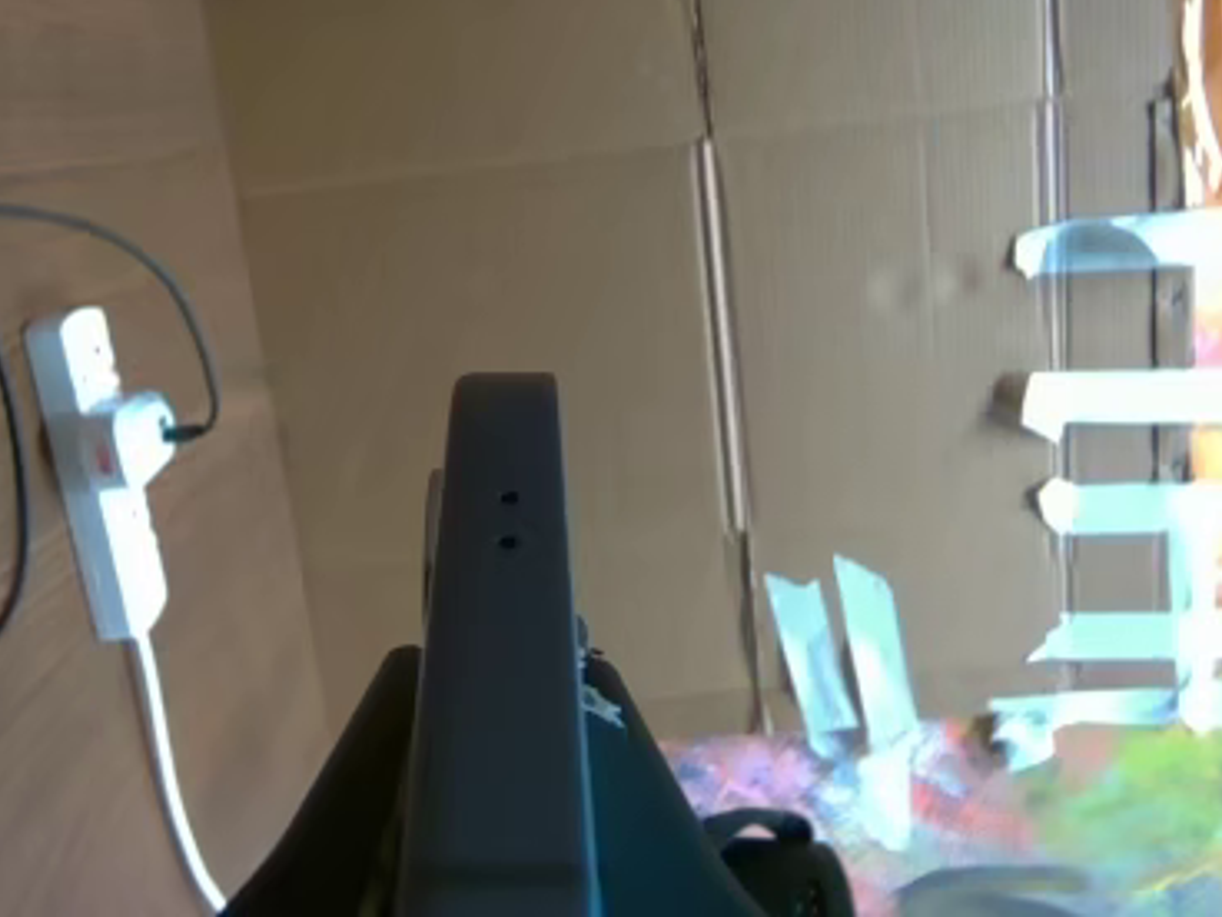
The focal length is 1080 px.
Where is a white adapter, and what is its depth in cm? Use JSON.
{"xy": [111, 450], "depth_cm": 62.4}
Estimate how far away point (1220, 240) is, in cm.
95.3
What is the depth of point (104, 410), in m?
0.632
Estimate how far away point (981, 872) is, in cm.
109.3
